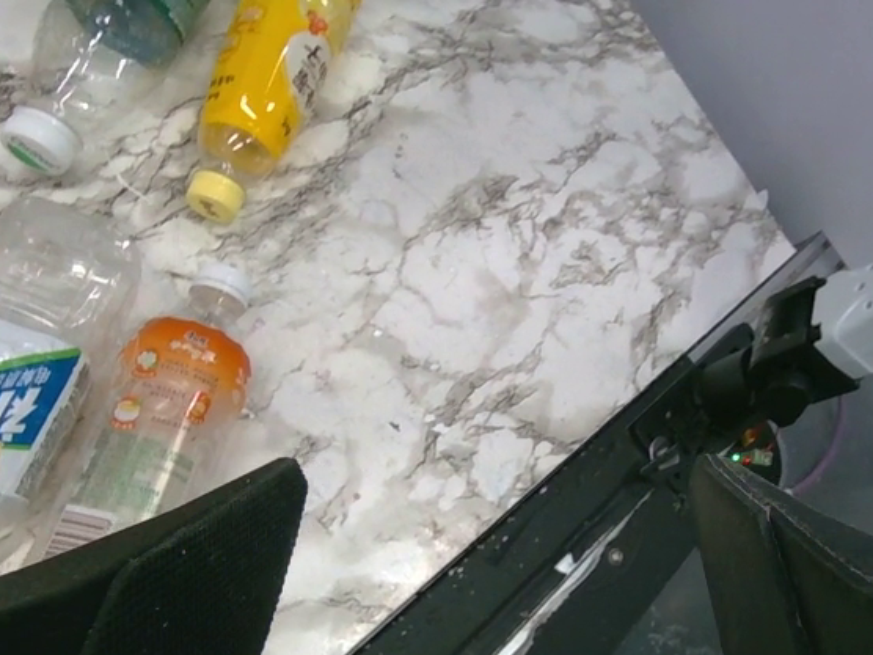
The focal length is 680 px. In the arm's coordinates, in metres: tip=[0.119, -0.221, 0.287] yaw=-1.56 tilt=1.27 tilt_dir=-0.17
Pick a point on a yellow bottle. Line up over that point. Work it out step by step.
Yellow bottle: at (284, 40)
Spot straight below the gripper: (268, 570)
Offset right in the picture ≈ -0.038 m, after correcting for the viewing angle (in raw pixels, the point is right of the landing spot)
Offset up in the picture ≈ 0.314 m
Picture right, in the arm's axes = (cos(yaw), sin(yaw)) = (cos(-1.56), sin(-1.56)) = (0.011, -1.000)
Picture up, in the arm's axes = (-sin(yaw), cos(yaw)) = (1.000, 0.011)
Move = offset right × picture right + offset up × picture up = -0.038 × (0.011, -1.000) + 0.314 × (1.000, 0.011) = (0.314, 0.041) m
New position = tip + move = (0.119, -0.221) + (0.314, 0.041) = (0.433, -0.180) m
Distance to move = √(0.314² + 0.041²) = 0.317 m
Already lined up (within 0.02 m)? 0.317 ≥ 0.02, so no
